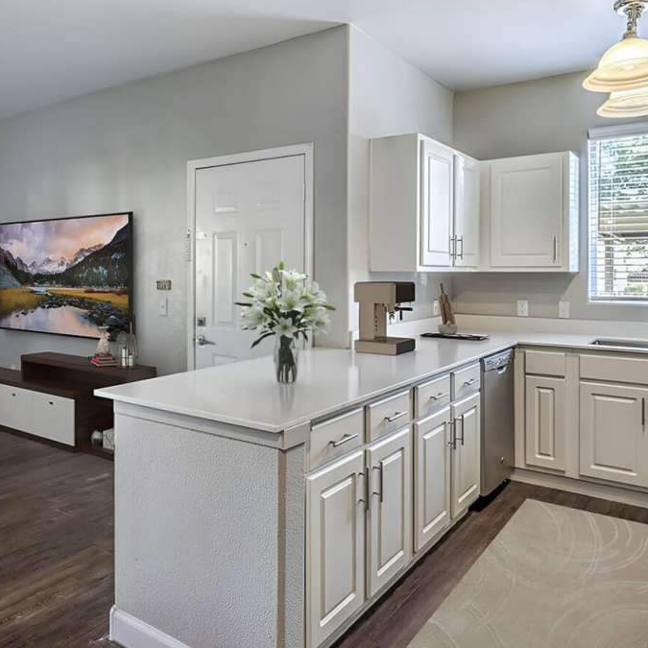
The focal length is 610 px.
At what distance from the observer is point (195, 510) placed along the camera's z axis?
2.01 meters

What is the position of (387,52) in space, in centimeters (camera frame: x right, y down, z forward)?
(39, -167, 368)

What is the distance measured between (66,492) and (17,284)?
237 centimetres

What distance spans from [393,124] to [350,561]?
2.61m

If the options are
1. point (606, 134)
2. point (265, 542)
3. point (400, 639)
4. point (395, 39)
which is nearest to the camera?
point (265, 542)

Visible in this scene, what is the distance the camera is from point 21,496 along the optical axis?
3.53 meters

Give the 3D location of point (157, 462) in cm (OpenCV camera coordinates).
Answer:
(-57, 47, 210)

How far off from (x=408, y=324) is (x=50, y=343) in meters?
3.02

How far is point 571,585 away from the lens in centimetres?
282

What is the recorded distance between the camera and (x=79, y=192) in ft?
15.4

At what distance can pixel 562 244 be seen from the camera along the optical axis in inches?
163

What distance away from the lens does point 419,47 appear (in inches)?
145

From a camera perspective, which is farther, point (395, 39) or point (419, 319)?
point (419, 319)

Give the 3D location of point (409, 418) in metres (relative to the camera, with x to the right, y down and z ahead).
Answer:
(0.35, 0.38, 2.63)

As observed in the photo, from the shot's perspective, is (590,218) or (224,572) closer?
(224,572)

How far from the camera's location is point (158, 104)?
4.11m

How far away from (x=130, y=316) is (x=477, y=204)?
2615 millimetres

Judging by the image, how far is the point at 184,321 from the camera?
4149 millimetres

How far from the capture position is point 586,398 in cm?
373

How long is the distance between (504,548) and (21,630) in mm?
2137

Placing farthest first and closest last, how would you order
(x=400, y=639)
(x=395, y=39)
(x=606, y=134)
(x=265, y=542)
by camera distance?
(x=606, y=134) > (x=395, y=39) > (x=400, y=639) > (x=265, y=542)

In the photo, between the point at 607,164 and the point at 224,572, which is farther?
the point at 607,164

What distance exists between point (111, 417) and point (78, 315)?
0.88m
